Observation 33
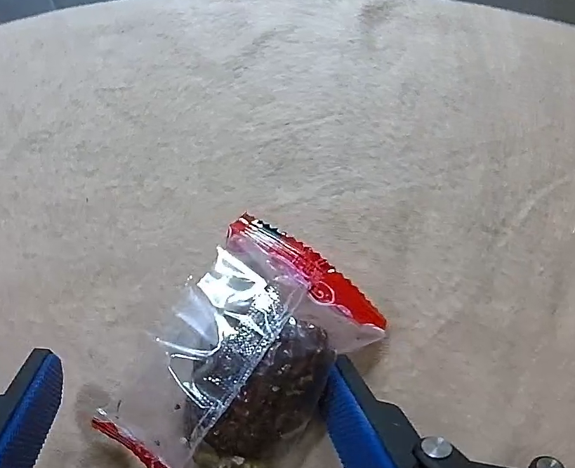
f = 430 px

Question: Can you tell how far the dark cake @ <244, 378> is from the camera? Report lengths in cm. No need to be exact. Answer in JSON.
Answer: {"answer_cm": 10}

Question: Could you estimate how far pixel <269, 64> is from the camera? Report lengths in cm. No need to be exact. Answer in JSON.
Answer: {"answer_cm": 17}

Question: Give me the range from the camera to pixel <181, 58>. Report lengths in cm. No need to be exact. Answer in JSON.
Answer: {"answer_cm": 18}

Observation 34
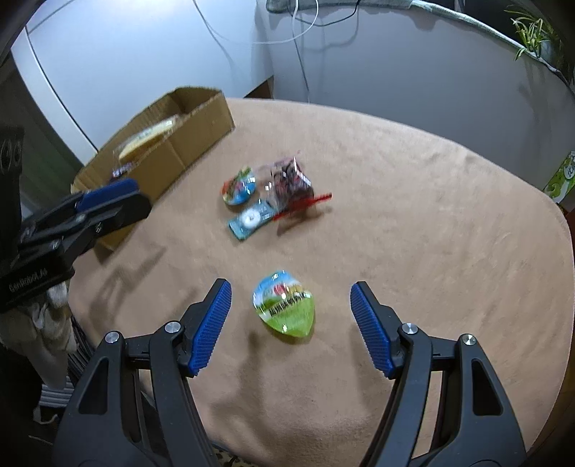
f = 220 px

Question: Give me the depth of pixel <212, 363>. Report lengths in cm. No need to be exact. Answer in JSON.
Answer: {"answer_cm": 15}

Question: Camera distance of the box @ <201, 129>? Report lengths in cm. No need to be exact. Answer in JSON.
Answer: {"answer_cm": 25}

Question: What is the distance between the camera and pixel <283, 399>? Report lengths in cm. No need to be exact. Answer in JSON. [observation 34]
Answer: {"answer_cm": 13}

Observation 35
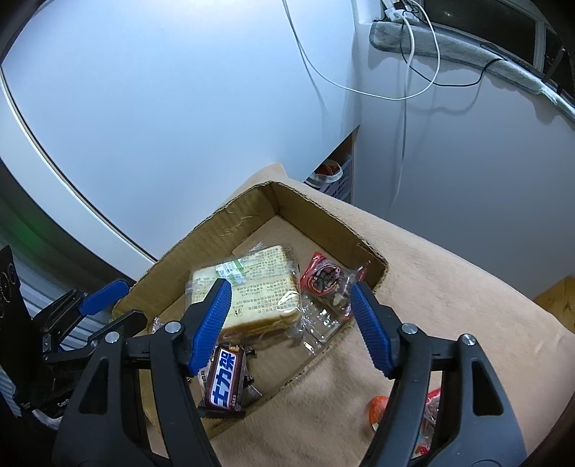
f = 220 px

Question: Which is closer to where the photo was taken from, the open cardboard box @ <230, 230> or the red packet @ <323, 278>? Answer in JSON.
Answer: {"answer": "red packet"}

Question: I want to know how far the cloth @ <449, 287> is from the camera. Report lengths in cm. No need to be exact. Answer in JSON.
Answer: {"answer_cm": 19}

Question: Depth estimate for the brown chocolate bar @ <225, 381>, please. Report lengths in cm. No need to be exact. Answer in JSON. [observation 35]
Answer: {"answer_cm": 14}

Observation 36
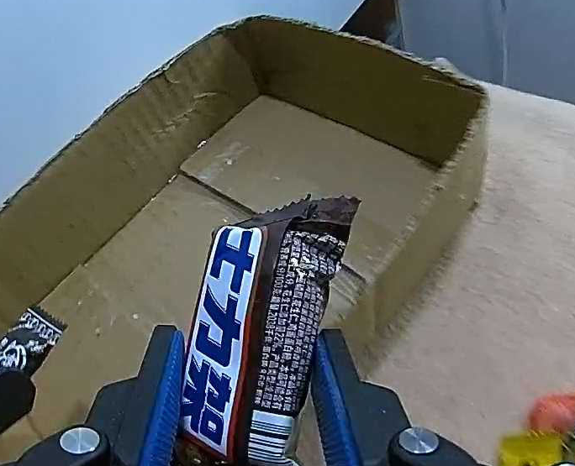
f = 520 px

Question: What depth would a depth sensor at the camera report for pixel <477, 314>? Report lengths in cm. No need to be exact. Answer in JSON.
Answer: {"answer_cm": 22}

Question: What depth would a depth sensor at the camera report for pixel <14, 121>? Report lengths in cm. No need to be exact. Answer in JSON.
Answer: {"answer_cm": 29}

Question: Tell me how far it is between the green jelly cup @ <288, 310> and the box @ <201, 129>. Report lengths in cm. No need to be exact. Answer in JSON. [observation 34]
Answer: {"answer_cm": 24}

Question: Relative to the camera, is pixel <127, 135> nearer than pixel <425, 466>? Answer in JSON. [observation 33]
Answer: {"answer": false}

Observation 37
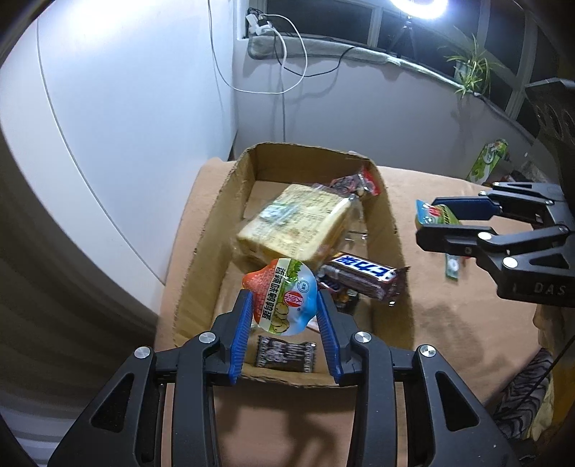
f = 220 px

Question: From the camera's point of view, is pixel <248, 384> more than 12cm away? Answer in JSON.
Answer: {"answer": true}

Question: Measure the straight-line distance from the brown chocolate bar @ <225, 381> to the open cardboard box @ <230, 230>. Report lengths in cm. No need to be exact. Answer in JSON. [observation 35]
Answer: {"answer_cm": 17}

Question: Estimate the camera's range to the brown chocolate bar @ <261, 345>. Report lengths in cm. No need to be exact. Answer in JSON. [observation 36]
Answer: {"answer_cm": 11}

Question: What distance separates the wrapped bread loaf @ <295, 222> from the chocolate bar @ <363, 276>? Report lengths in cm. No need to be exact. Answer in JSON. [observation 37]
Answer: {"answer_cm": 8}

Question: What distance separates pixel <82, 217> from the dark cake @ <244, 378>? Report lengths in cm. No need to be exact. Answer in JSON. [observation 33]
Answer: {"answer_cm": 9}

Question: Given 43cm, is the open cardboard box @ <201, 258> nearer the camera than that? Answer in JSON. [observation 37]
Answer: {"answer": true}

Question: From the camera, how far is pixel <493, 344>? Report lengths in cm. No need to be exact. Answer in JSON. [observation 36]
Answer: {"answer_cm": 21}

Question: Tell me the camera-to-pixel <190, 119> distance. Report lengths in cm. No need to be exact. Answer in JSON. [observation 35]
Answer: {"answer_cm": 23}

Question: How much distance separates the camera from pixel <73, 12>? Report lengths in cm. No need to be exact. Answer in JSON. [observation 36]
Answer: {"answer_cm": 30}

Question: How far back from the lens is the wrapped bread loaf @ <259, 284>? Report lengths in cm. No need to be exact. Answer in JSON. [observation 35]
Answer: {"answer_cm": 19}

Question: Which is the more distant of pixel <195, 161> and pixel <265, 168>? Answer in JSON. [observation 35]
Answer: {"answer": "pixel <265, 168>"}

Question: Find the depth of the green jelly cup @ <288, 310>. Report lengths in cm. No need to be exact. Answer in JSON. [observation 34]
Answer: {"answer_cm": 15}

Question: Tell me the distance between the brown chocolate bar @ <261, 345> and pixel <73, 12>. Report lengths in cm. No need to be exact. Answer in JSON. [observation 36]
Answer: {"answer_cm": 28}

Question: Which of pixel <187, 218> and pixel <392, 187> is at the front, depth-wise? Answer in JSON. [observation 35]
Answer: {"answer": "pixel <187, 218>"}

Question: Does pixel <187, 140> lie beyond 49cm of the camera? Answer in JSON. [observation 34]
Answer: {"answer": false}

